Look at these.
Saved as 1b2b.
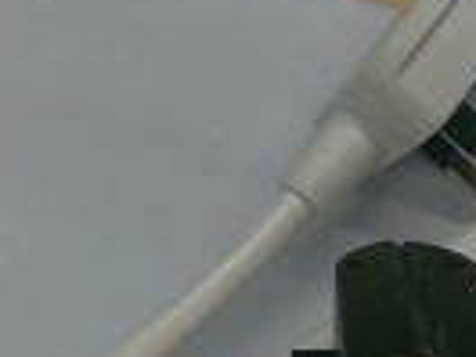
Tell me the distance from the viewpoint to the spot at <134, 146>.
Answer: Approximately 16.6 cm
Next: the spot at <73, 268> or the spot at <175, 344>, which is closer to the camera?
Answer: The spot at <175, 344>
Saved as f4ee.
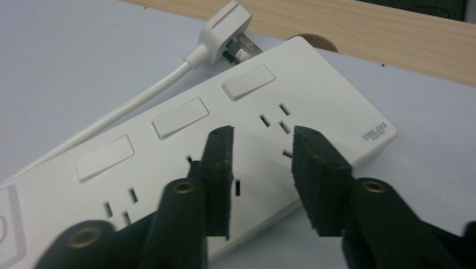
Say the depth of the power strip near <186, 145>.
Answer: Approximately 13.0 cm
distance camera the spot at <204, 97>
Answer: Approximately 14.3 cm
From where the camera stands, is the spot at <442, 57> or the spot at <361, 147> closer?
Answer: The spot at <361, 147>
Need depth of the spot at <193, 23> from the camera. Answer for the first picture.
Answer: Approximately 18.0 cm
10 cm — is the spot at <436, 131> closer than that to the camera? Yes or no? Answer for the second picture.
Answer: No
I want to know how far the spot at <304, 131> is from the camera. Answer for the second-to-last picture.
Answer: Approximately 16.2 cm
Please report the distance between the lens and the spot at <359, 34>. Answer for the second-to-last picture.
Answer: Approximately 17.2 cm
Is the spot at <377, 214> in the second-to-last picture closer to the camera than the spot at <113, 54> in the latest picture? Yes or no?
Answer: Yes
